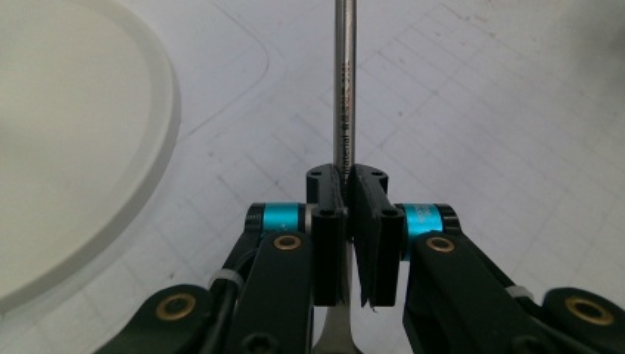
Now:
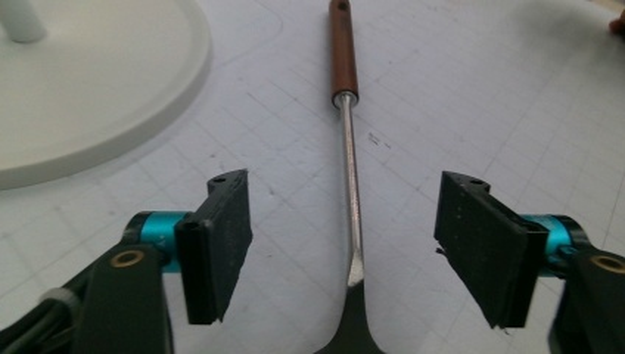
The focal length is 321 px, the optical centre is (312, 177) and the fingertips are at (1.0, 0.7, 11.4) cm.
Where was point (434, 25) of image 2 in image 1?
[462, 47]
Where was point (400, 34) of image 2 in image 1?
[417, 65]
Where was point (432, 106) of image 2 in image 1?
[448, 184]
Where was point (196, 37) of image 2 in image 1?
[158, 92]
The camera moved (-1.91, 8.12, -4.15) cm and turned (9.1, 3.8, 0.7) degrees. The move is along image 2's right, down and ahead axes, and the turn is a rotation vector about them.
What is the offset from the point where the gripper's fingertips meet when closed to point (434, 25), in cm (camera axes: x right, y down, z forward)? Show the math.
Match in image 1: (462, 47)
Lens distortion: small
Without the rotation = (462, 47) rotated by (-9.1, -3.8, -0.7) degrees = (429, 104)
Parallax in y = 104 - 25 = 79 px
Pixels from centre = 104 - 177 = -73 px
Depth = (focal length * move down - pixels from centre * move ahead) / parallax = (321 * 8.12 - (-73) * (-4.15)) / 79 = (2606.52 - 302.95) / 79 = 2303.57 / 79 = 29.2 cm
Right of the camera = (x - centre x) * depth / focal length = (434 - 312) * 29.2 / 321 = 11.1 cm
Down from the camera = (y - centre y) * depth / focal length = (25 - 177) * 29.2 / 321 = -13.8 cm
From the fingertips = (right, down, depth) - fingertips = (11.1, -13.8, 29.2) - (1.0, 0.7, 11.4) = (10.1, -14.5, 17.8) cm
Between the fingers? no
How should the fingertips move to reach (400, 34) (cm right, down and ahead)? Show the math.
Match in image 1: (417, 65)
Lens distortion: small
Without the rotation = (417, 65) rotated by (-9.1, -3.8, -0.7) degrees = (389, 120)
Parallax in y = 120 - 34 = 86 px
Pixels from centre = 120 - 177 = -57 px
Depth = (focal length * move down - pixels from centre * move ahead) / parallax = (321 * 8.12 - (-57) * (-4.15)) / 86 = (2606.52 - 236.55) / 86 = 2369.97 / 86 = 27.6 cm
Right of the camera = (x - centre x) * depth / focal length = (400 - 312) * 27.6 / 321 = 7.6 cm
Down from the camera = (y - centre y) * depth / focal length = (34 - 177) * 27.6 / 321 = -12.3 cm
From the fingertips = (right, down, depth) - fingertips = (7.6, -12.3, 27.6) - (1.0, 0.7, 11.4) = (6.6, -13.0, 16.2) cm
Between the fingers? no
